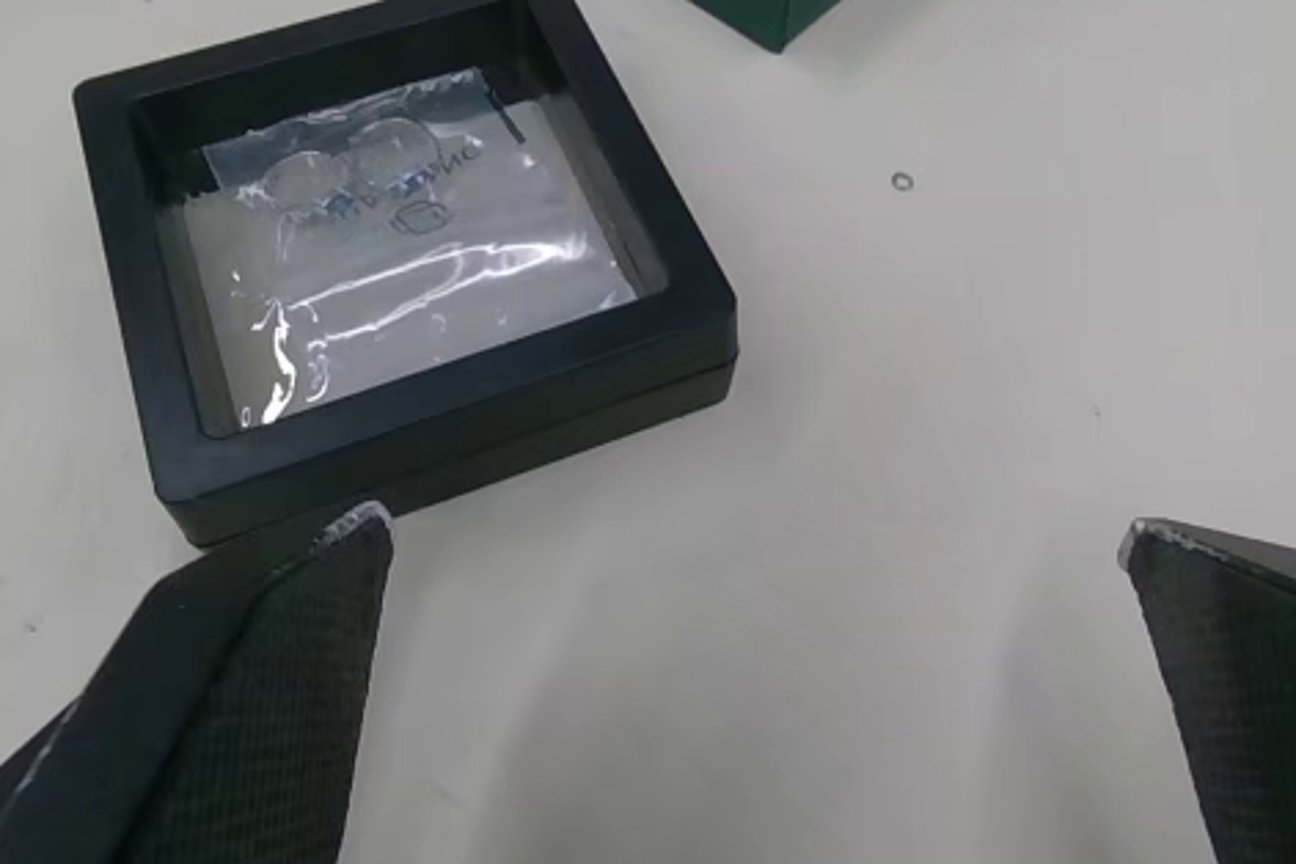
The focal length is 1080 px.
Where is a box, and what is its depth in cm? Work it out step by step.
Pixel: (562, 337)
Endpoints: (122, 328), (673, 183)
Span in the image = √((673 - 122)² + (328 - 183)²) = 570 px
Actual span ≈ 6.8 cm
Distance from the camera = focal length · actual span / span in the image = 1080 · 6.8 / 570 = 12.9 cm
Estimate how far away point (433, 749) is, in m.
0.122
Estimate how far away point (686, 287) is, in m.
0.128
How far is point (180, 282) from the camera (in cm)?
13.3
